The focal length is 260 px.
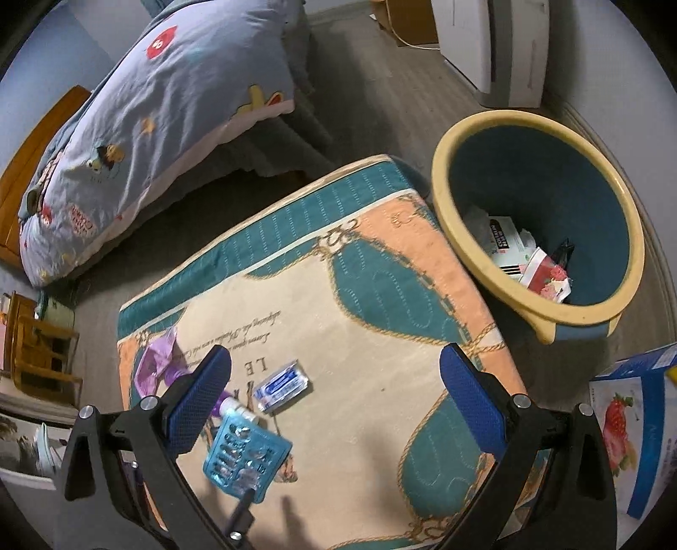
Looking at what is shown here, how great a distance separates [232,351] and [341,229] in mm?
173

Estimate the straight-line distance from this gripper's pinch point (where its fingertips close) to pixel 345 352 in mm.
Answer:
93

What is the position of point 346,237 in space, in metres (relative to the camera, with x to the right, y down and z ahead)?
(0.011, -0.039, 0.257)

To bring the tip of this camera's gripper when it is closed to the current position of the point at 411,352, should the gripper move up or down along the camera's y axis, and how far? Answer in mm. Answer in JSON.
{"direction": "down", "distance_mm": 25}

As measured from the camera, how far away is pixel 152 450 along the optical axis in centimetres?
4.3

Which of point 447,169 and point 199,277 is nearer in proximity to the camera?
point 447,169

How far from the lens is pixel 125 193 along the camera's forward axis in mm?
450

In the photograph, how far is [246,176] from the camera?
72.4 cm

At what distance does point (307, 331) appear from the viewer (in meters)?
0.24

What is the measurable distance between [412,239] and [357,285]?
6.6cm

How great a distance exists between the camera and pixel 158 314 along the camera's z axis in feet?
1.01

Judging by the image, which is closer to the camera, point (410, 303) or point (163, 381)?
point (410, 303)

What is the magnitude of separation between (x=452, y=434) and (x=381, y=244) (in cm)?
17.9

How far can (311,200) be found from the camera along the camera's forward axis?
0.29 m

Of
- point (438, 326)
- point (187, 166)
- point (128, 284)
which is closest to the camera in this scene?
point (438, 326)

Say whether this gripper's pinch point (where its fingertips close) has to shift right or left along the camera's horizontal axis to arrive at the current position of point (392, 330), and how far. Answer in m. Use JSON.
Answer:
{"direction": "right", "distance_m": 0.047}

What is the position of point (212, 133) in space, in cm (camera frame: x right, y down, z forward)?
(-19.4, -22.7, 33.2)

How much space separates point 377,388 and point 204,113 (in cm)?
42.2

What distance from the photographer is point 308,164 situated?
1.707 ft

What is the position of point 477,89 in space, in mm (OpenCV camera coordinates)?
(428, -562, 542)

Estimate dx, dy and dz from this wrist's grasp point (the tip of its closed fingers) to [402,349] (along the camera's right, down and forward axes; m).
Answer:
(0.054, 0.023, 0.074)

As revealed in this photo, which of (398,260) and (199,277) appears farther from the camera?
(199,277)

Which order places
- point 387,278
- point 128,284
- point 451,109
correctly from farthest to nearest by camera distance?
point 128,284
point 451,109
point 387,278

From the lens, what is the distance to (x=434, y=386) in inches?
7.20

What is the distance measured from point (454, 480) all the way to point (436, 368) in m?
0.10

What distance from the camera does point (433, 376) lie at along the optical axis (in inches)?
7.33

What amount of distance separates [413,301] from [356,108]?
0.74 metres
